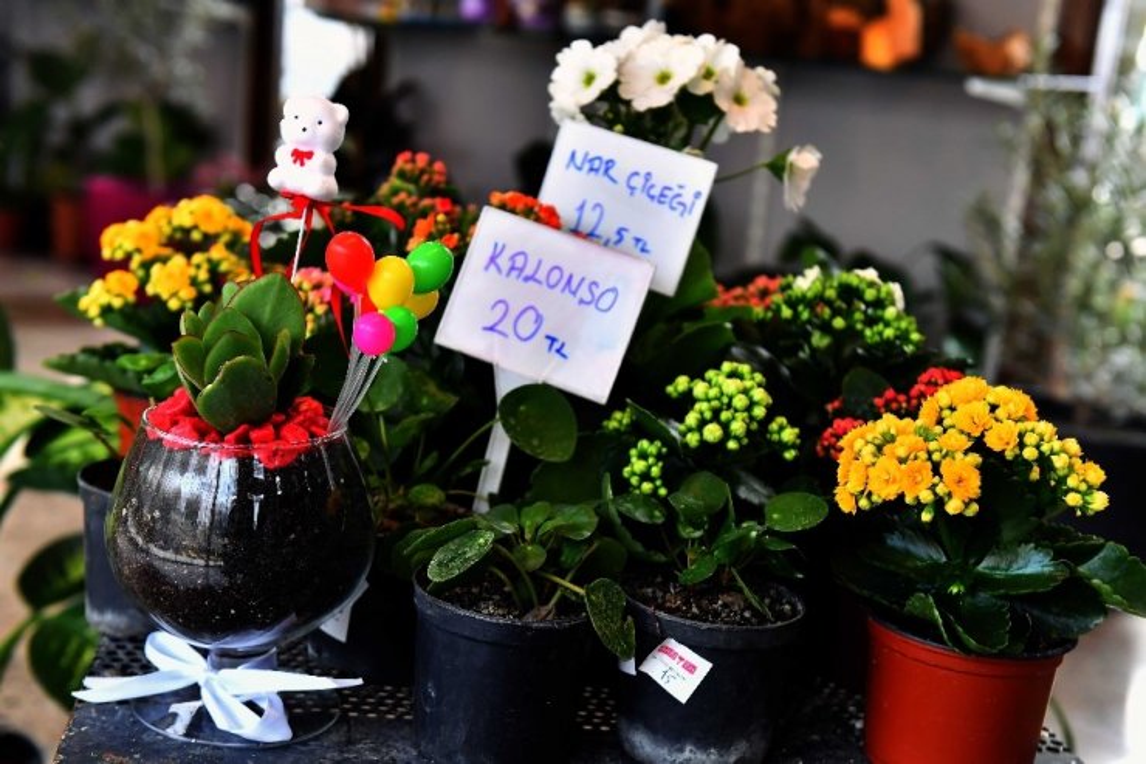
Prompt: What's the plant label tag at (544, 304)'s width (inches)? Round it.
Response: 4

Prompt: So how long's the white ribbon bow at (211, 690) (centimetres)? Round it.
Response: 15

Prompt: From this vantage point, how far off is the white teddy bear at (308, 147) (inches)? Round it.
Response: 42

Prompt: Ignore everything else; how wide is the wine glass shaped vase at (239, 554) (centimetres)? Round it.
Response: 14

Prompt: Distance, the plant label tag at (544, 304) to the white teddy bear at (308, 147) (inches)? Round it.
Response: 7

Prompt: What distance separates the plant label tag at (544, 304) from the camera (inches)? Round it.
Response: 46

